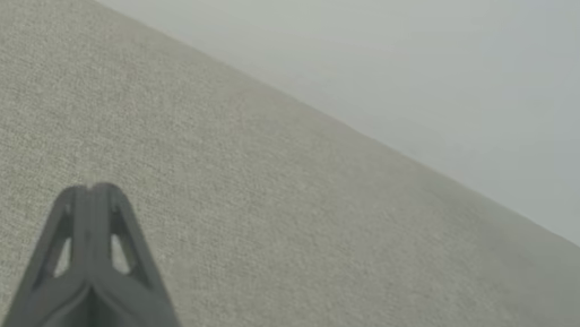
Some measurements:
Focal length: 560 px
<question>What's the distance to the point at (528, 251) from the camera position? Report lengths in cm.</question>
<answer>I'd estimate 54 centimetres.</answer>
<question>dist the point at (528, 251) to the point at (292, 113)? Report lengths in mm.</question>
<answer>Just about 240 millimetres.</answer>
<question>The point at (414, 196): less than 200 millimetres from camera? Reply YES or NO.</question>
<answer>NO.</answer>
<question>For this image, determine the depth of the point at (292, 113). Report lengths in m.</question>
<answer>It's roughly 0.46 metres from the lens.</answer>
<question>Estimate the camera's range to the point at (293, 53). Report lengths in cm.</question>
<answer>I'd estimate 67 centimetres.</answer>
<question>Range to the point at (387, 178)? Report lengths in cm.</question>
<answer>Roughly 47 centimetres.</answer>
